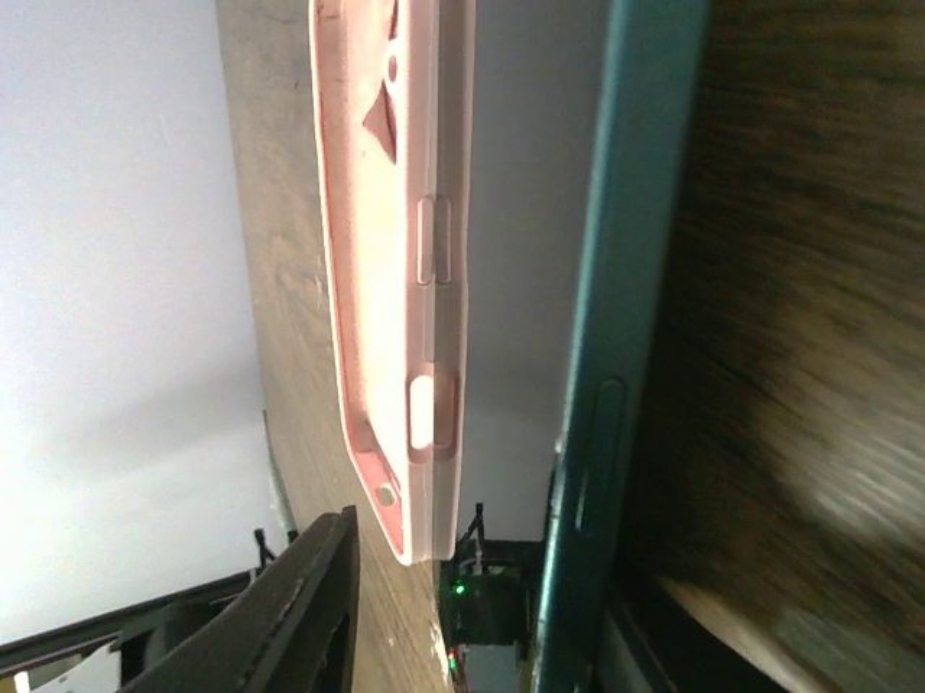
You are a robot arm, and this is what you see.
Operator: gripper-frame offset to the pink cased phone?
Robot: 0.022m to the left, then 0.068m up, then 0.077m forward
